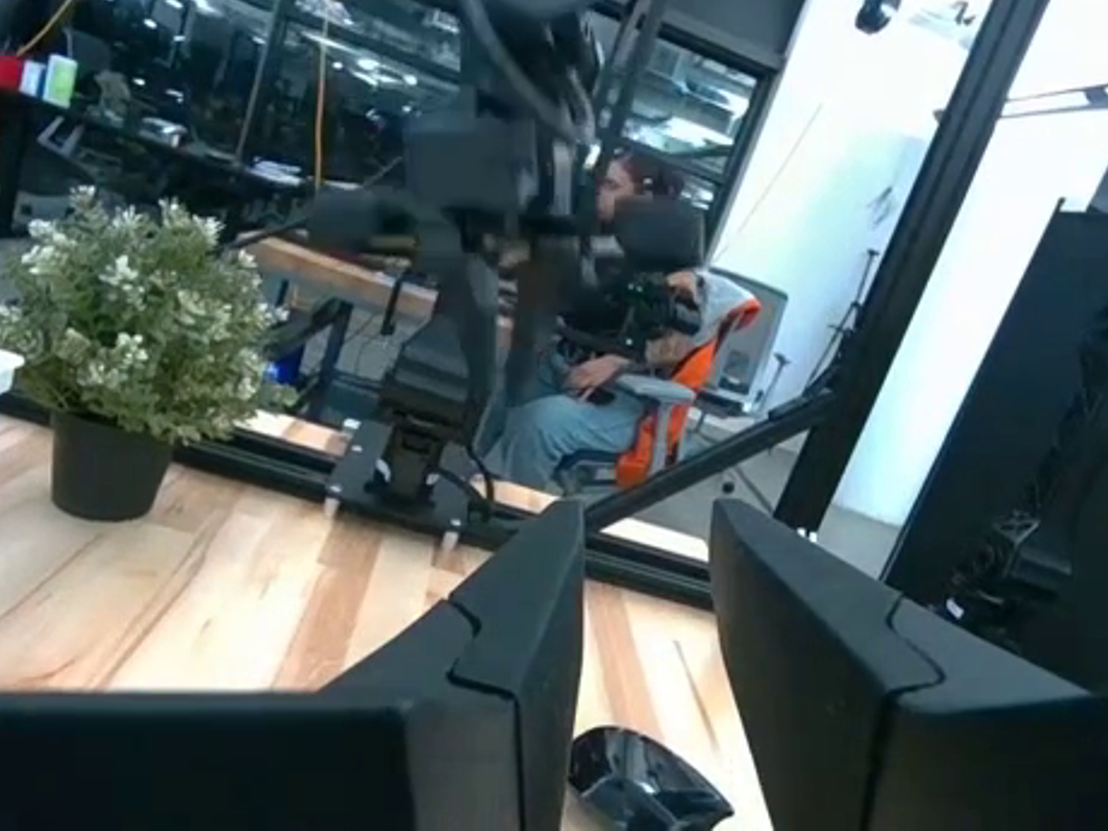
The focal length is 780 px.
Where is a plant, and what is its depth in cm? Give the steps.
Location: (133, 323)
Opposite edges: (62, 411), (216, 244)
Apparent size = √((216 − 62)² + (411 − 244)²) = 227 px
True size ≈ 14.5 cm
Depth = focal length × true size ÷ apparent size = 780 × 14.5 ÷ 227 = 49.8 cm
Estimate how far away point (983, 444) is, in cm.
240.7
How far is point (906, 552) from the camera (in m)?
2.616
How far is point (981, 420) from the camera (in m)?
2.446
